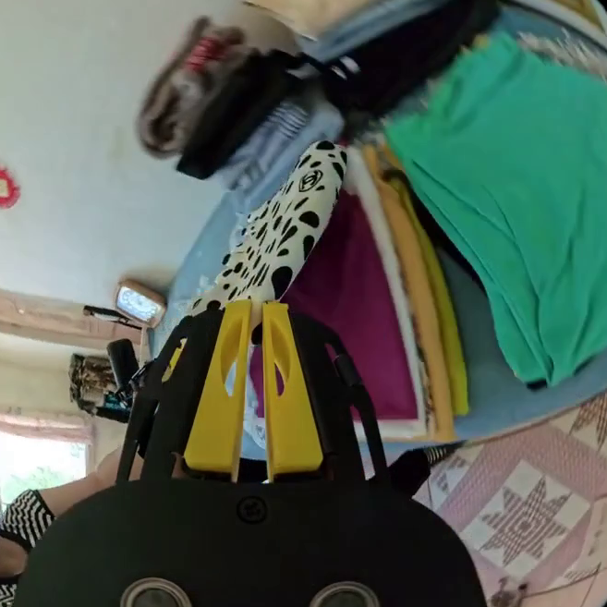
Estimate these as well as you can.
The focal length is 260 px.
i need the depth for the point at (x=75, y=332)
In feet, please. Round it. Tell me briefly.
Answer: Depth: 7 feet.
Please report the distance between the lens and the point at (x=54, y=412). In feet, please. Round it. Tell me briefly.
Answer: About 8 feet from the camera.
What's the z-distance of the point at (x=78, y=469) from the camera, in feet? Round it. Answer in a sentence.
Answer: The depth is 8 feet.
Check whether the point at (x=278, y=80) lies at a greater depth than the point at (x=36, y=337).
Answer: no
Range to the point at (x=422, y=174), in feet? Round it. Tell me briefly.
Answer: 1 foot from the camera.
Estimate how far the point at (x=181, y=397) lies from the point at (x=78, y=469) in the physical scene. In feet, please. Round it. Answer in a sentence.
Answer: I'd say 15 feet.
